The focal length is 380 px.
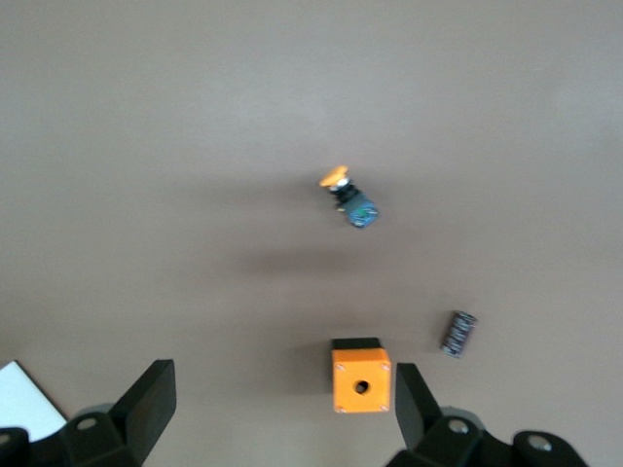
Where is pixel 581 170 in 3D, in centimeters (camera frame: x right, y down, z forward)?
(36.0, -8.7, 50.2)

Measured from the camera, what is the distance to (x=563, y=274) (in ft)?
1.766

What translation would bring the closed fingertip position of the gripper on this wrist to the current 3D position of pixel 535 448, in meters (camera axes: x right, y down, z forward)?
(0.067, -0.006, -0.070)

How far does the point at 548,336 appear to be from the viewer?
0.562 metres

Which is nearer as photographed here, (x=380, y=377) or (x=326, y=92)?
(x=326, y=92)

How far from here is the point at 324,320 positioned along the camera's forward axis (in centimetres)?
54.5

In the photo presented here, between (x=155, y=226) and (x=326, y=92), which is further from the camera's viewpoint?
(x=155, y=226)

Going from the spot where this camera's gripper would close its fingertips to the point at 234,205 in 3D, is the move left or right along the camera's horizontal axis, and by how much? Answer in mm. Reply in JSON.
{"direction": "left", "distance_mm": 95}

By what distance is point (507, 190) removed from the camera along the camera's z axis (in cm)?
50.6

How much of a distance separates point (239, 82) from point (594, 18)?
1.444 feet

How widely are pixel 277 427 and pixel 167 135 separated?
0.461 m

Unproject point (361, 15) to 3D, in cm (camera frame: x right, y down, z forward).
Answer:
(5.7, -26.4, 44.8)

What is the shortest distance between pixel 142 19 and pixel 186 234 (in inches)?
10.44

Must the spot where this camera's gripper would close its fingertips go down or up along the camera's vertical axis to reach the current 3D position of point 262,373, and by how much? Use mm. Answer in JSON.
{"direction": "down", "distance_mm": 147}

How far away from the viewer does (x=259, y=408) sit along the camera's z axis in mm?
577

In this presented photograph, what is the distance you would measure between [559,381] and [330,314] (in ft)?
1.245

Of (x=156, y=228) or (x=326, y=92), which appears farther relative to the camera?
(x=156, y=228)

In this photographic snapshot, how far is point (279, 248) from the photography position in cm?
51.6

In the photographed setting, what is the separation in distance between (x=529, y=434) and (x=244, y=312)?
0.467m

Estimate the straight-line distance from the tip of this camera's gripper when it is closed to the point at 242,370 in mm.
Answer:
432

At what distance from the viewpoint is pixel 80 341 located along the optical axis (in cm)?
54.0

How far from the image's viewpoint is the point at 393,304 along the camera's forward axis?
1.778 ft

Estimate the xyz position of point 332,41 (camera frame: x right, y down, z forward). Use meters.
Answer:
(0.022, -0.235, 0.455)

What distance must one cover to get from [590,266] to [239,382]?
54.0 cm

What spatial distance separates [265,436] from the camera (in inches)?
23.26
